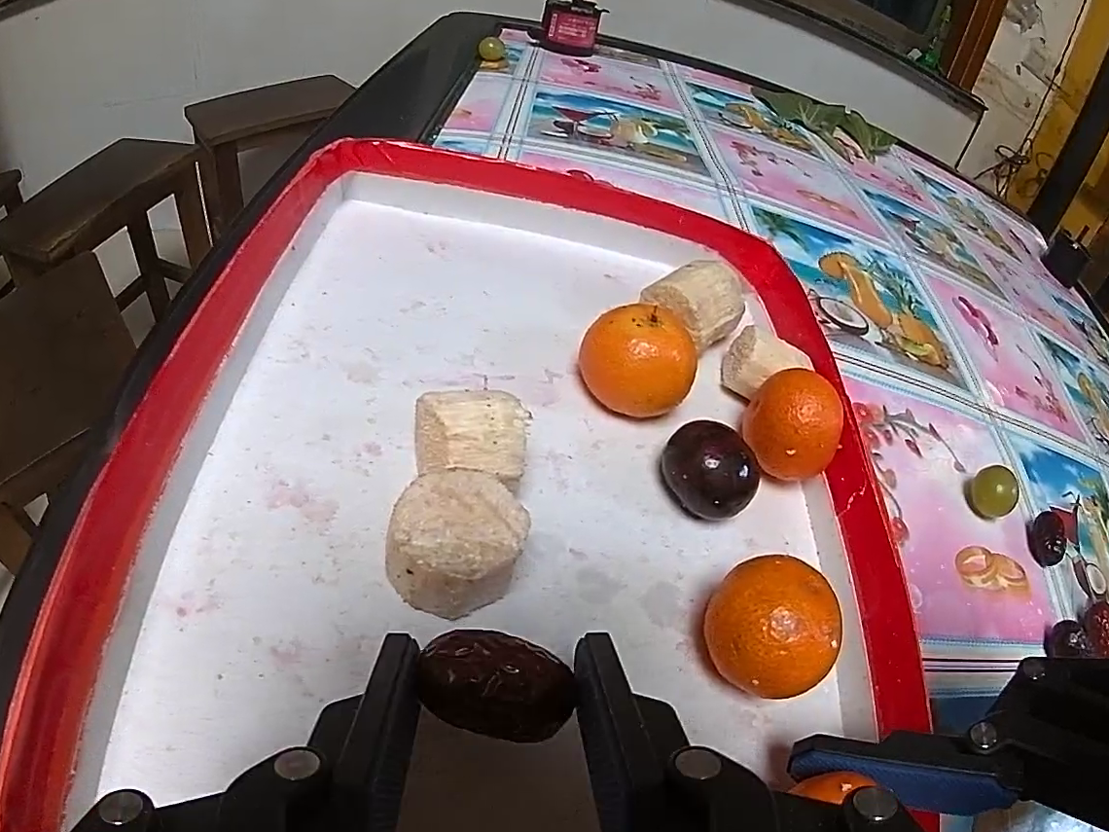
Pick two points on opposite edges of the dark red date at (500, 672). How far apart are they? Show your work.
True span ≈ 2.0 cm
Opposite edges: (482, 736), (511, 636)
Span in pixels = √((511 - 482)² + (736 - 636)²) = 104 px
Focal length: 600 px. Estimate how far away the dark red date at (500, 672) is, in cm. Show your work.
Distance = focal length × true span / span in pixels = 600 × 2.0 / 104 = 11.5 cm
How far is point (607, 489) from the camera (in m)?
0.173
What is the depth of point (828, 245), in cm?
31.4
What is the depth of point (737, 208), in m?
0.318
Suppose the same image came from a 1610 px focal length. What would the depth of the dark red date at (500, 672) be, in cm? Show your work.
Distance = focal length × true span / span in pixels = 1610 × 2.0 / 104 = 31.0 cm
